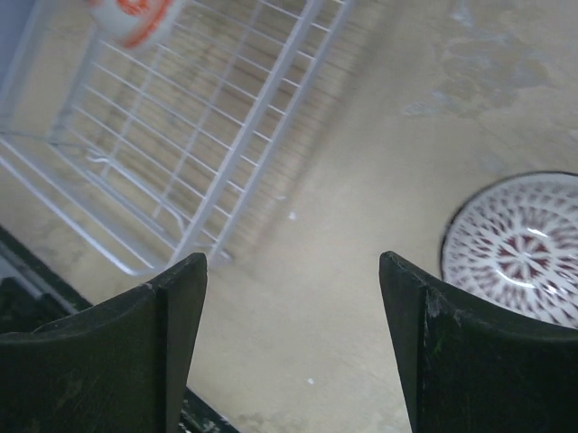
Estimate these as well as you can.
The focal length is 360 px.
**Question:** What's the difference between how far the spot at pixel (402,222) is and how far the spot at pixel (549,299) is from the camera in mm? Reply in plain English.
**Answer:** The gap is 78 millimeters.

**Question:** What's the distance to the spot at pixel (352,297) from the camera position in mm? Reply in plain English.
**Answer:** The depth is 337 millimeters.

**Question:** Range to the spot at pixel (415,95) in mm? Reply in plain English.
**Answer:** Roughly 320 millimeters.

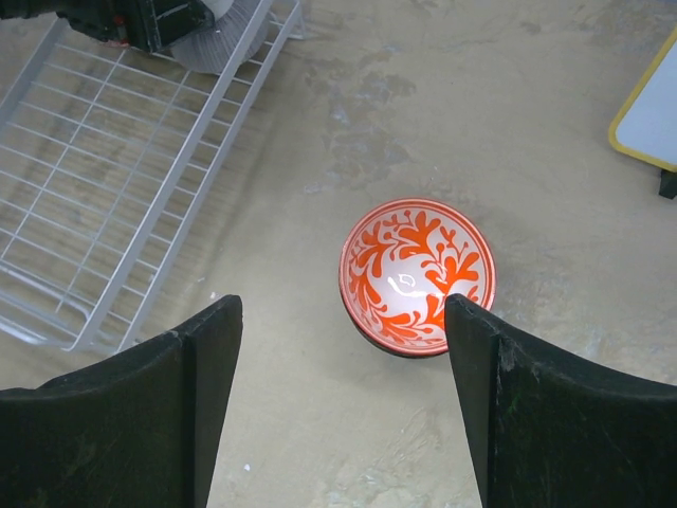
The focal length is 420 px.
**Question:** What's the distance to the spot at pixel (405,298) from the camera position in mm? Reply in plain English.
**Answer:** The depth is 338 millimeters.

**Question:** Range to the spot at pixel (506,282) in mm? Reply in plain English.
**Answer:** Roughly 393 millimeters.

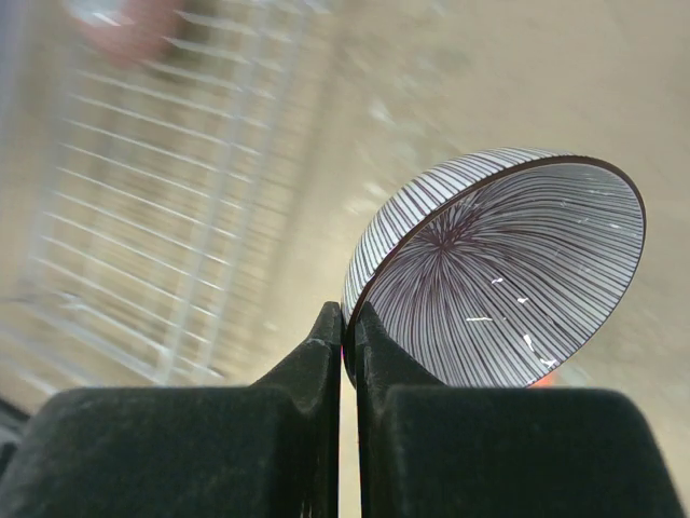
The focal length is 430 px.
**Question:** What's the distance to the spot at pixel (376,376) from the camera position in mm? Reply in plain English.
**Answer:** The depth is 82 millimeters.

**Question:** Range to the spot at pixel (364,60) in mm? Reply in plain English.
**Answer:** Roughly 397 millimeters.

